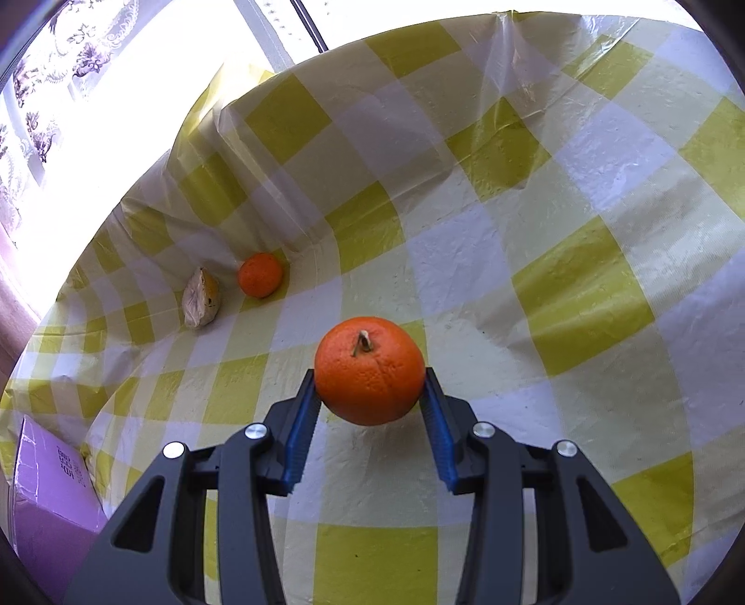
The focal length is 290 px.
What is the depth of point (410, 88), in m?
0.157
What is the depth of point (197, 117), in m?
0.178
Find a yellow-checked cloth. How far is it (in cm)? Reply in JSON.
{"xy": [526, 190], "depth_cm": 14.0}
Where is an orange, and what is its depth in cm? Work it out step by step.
Location: (368, 362)
Opposite edges: (314, 371), (424, 371)
Span in the image = 424 - 314 = 110 px
True span ≈ 4.1 cm
Depth = focal length · true span / span in the image = 290 · 4.1 / 110 = 10.8 cm
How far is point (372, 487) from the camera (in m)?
0.113
